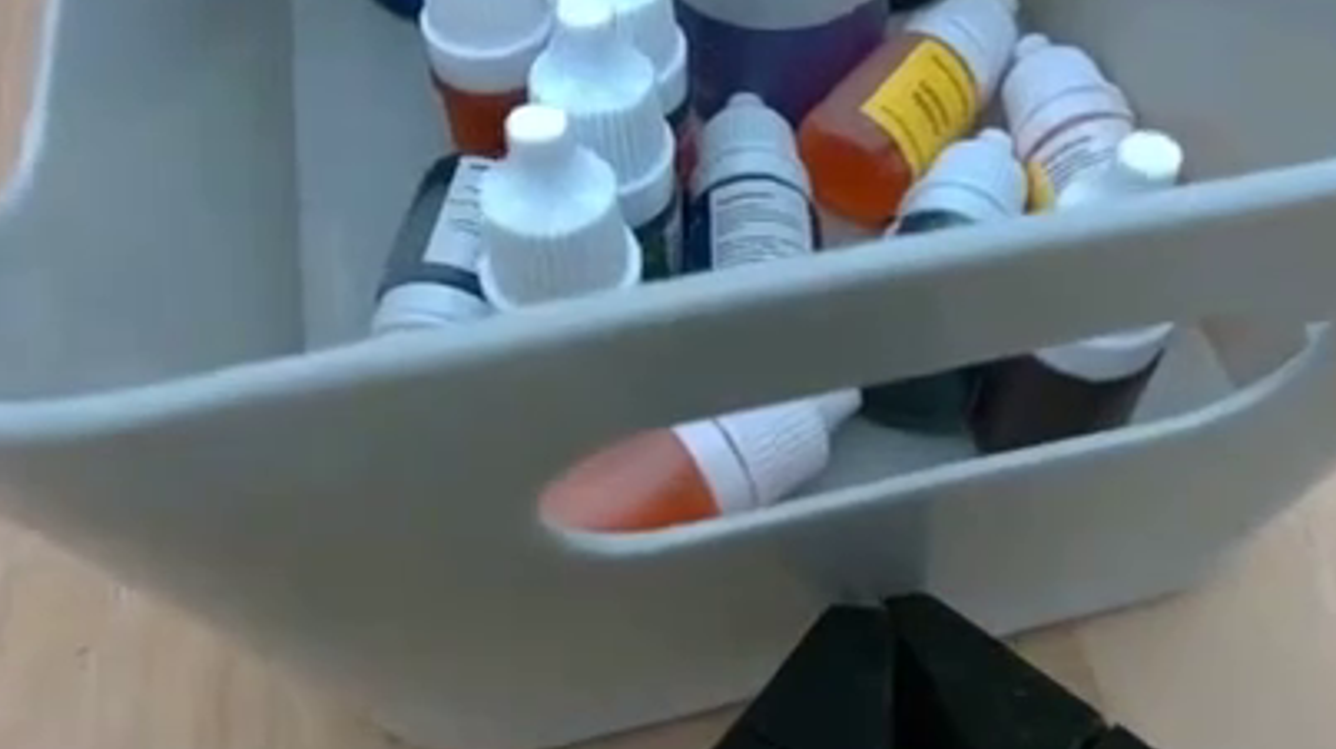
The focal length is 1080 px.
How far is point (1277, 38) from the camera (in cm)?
13.3
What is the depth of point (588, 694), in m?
0.11
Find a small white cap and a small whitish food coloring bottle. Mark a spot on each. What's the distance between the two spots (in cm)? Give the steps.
Small white cap: at (595, 77), depth ≈ 12.7 cm
Small whitish food coloring bottle: at (1065, 107), depth ≈ 15.5 cm
Difference across the image ≈ 6.3 cm
Depth difference = 15.5 - 12.7 = 2.8 cm
Distance = √(difference across the image² + depth difference²) = √(6.3² + 2.8²) = 6.9 cm
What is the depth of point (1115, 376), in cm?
11.8
